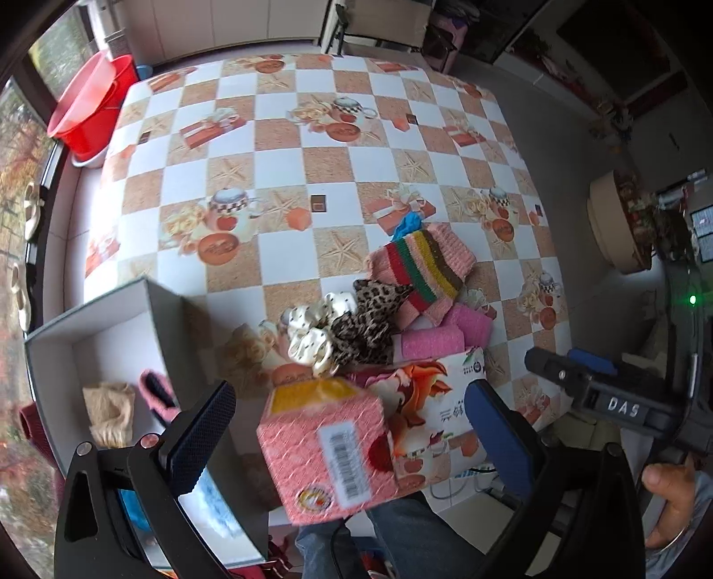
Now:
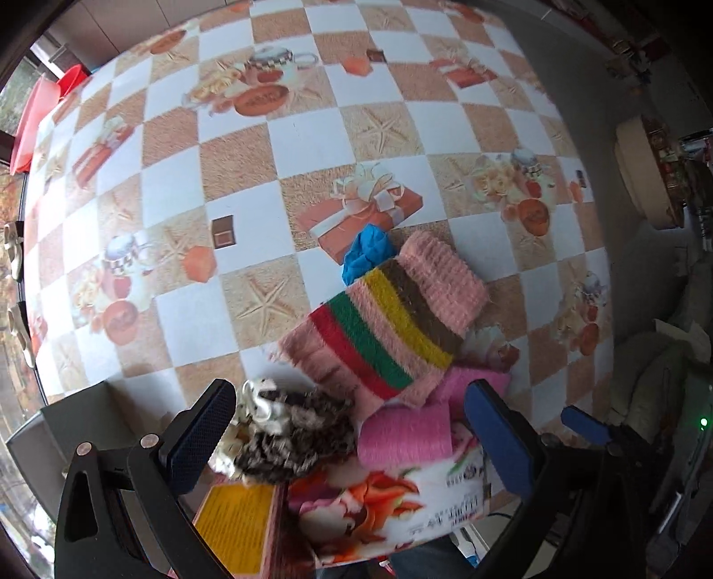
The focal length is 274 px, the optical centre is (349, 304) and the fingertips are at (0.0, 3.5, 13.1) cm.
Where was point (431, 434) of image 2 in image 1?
[451, 332]
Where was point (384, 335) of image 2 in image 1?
[421, 267]
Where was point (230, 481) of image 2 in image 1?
[303, 370]
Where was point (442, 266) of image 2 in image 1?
[450, 238]
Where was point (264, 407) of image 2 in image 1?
[348, 299]
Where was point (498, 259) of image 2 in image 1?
[480, 250]
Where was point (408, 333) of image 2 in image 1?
[433, 269]
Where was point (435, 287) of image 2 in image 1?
[446, 248]
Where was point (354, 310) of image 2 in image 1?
[407, 249]
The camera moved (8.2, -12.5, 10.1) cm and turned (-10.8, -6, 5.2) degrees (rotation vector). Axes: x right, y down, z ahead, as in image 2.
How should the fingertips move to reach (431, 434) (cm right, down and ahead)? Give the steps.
In image 1: (451, 332)
Lens distortion: too large to triangulate
Estimated depth ≈ 17.4 cm
Right of the camera ≈ 5.9 cm
Down from the camera ≈ 9.3 cm
Offset = (right, down, depth) − fingertips = (5.9, 9.3, 17.4) − (0.0, 3.5, 13.1) = (5.9, 5.8, 4.3) cm
Between the fingers? no
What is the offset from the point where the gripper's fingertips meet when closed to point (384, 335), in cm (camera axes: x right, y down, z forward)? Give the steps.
In image 1: (421, 267)
Lens distortion: small
Corrected for the turn = (421, 267) rotated by (10.8, 6, -5.2) degrees = (451, 202)
Disparity in y = 202 − 335 = -133 px
Pixels from centre = 202 − 304 = -102 px
Depth = (focal length × move down − pixels from centre × move ahead) / disparity = (274 × (-12.5) − (-102) × 10.1) / (-133) = (-3425 − (-1030.2)) / (-133) = -2394.8 / (-133) = 18.0 cm
Right of the camera = (x − centre x) × depth / focal length = (384 − 349) × 18.0 / 274 = 2.3 cm
Down from the camera = (y − centre y) × depth / focal length = (335 − 304) × 18.0 / 274 = 2.0 cm
Offset = (right, down, depth) − fingertips = (2.3, 2.0, 18.0) − (0.0, 3.5, 13.1) = (2.3, -1.5, 4.9) cm
Between the fingers? no
